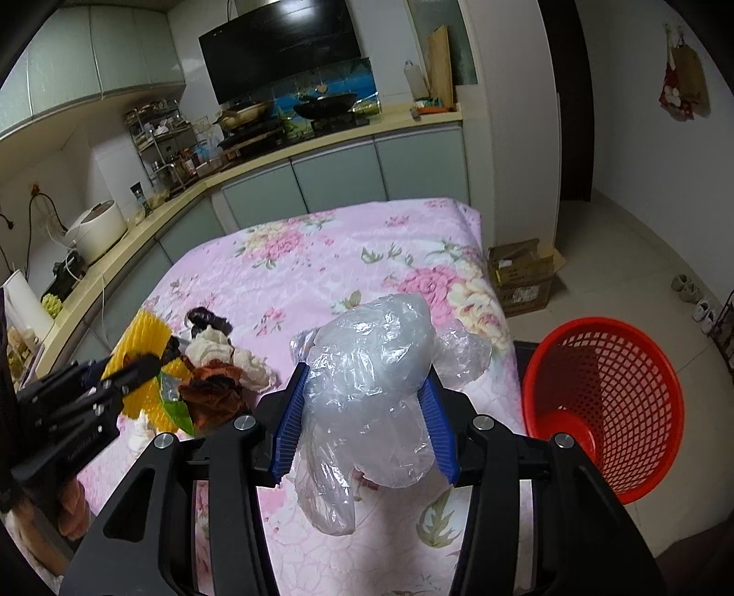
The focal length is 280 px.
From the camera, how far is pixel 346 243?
1.438ft

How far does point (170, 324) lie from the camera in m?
0.402

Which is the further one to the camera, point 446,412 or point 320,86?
point 320,86

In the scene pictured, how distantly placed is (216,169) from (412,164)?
101.7cm

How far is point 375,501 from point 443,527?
0.175 ft

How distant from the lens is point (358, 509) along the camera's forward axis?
16.3 centimetres

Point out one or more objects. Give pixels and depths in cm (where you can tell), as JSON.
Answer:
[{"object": "kitchen counter", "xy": [275, 156], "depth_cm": 105.1}, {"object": "crumpled clear plastic bag", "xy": [372, 381]}, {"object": "pink floral tablecloth", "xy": [321, 262], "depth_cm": 42.2}, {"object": "cardboard box", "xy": [523, 275], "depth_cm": 95.9}, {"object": "red mesh basket", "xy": [606, 404]}, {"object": "green wrapper", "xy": [177, 404], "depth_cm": 21.0}]

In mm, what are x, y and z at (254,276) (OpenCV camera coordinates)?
(-181, -42, 442)

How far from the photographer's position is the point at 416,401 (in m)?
0.105

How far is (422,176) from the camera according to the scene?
44.43 inches

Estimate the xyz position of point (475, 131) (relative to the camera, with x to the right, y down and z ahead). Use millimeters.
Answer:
(418, -636, 861)

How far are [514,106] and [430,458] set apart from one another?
103.5 cm

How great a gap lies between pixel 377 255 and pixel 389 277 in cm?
5.9

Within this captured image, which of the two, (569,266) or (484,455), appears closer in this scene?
(484,455)

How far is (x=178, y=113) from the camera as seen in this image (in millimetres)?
1144

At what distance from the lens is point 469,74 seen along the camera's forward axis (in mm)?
717

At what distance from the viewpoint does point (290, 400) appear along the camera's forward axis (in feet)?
0.290

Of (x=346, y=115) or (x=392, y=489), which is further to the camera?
(x=346, y=115)
